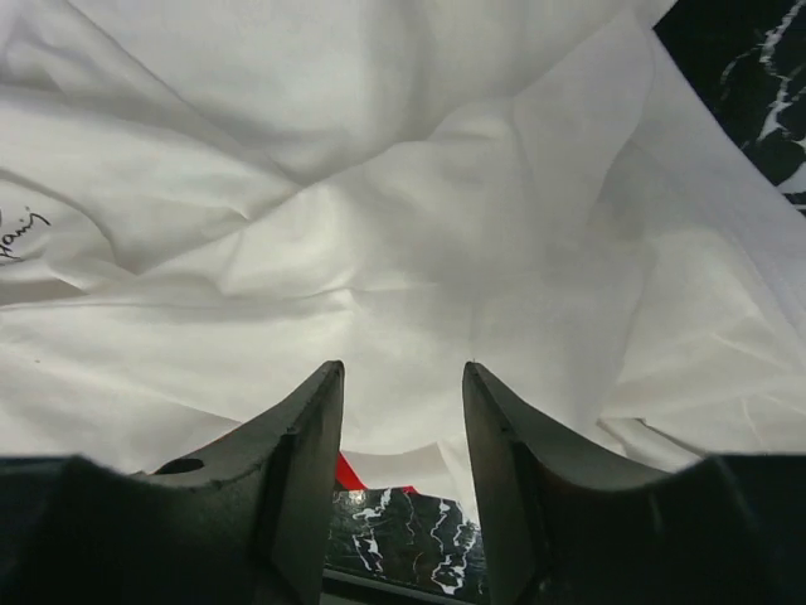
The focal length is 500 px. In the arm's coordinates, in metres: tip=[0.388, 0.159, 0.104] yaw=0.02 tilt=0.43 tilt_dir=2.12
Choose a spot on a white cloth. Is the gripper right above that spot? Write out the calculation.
White cloth: at (253, 192)
Spot straight below the gripper: (439, 279)
Error right in the picture ≈ -0.084 m
Error up in the picture ≈ 0.031 m
Picture right, in the arm's axes = (cos(yaw), sin(yaw)) = (cos(0.02), sin(0.02)) = (1.000, 0.020)
Picture up, in the arm's axes = (-sin(yaw), cos(yaw)) = (-0.020, 1.000)
Move = error right × picture right + error up × picture up = -0.084 × (1.000, 0.020) + 0.031 × (-0.020, 1.000) = (-0.085, 0.029) m
New position = tip + move = (0.388, 0.159) + (-0.085, 0.029) = (0.303, 0.188) m
Length of the move = √((-0.085)² + 0.029²) = 0.090 m
Lined up (within 0.02 m)? 0.090 ≥ 0.02, so no
